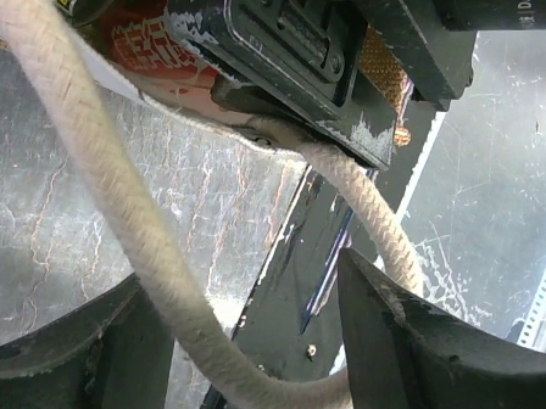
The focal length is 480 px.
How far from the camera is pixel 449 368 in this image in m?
0.06

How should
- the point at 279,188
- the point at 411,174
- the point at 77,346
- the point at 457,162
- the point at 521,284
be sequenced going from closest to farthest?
the point at 77,346 → the point at 279,188 → the point at 411,174 → the point at 457,162 → the point at 521,284

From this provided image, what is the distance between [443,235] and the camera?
48.1cm

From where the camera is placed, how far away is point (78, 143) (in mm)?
86

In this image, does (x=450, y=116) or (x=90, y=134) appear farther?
(x=450, y=116)

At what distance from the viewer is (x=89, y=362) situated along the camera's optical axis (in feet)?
0.23

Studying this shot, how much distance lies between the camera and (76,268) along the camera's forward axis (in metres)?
0.27

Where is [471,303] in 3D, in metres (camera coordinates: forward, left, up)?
(0.542, -0.224, -0.112)

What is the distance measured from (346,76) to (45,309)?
0.740 ft

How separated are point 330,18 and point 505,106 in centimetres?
47.3

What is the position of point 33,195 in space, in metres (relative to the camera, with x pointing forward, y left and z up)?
(0.246, 0.126, 0.005)

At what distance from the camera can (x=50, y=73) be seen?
0.272 feet

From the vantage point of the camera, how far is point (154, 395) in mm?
111

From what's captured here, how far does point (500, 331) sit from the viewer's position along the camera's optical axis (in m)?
0.60

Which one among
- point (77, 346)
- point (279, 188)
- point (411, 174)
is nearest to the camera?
point (77, 346)

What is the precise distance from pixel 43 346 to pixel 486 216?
1.728ft

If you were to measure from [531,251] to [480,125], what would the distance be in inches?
8.90

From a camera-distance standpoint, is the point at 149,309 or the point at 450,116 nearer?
the point at 149,309

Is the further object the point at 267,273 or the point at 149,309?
the point at 267,273

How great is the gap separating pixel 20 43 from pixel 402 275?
4.47 inches

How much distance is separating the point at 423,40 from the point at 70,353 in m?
0.09

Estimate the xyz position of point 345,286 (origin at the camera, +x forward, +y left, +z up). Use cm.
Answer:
(13.2, -2.0, -2.3)

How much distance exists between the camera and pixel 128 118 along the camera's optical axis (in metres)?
0.27
